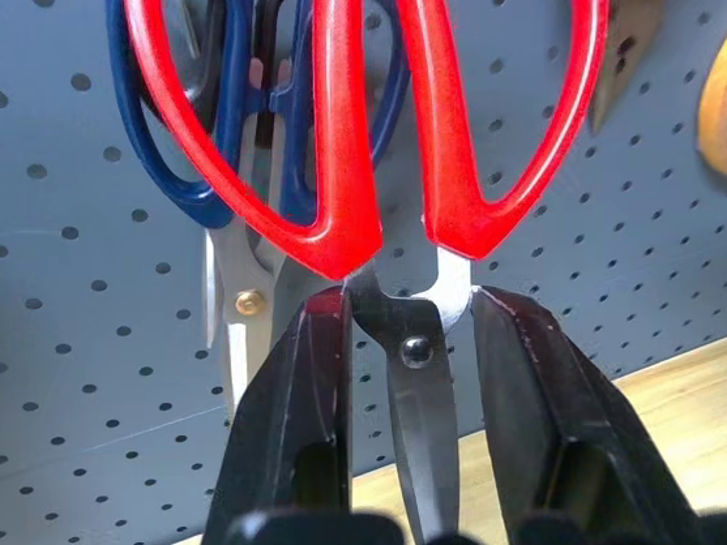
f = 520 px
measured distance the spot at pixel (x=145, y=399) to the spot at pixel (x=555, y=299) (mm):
213
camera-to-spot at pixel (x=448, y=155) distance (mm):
98
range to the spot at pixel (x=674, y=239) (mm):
281
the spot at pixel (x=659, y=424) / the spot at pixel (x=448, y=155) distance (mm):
289
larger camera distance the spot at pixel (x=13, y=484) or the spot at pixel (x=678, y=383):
spot at pixel (x=678, y=383)
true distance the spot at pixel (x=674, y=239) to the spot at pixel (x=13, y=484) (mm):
362
